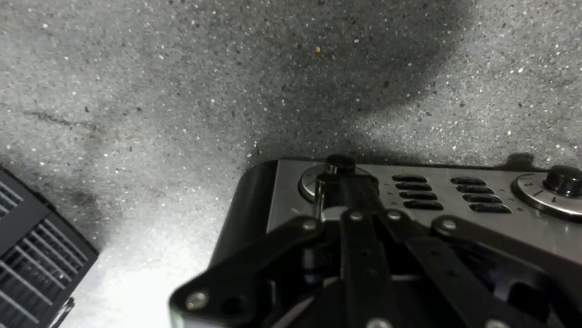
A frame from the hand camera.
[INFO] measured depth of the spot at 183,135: 245 mm
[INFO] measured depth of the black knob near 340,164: 201 mm
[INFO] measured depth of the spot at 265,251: 105 mm
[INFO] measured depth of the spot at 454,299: 77 mm
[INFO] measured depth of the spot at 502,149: 241 mm
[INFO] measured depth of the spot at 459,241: 113 mm
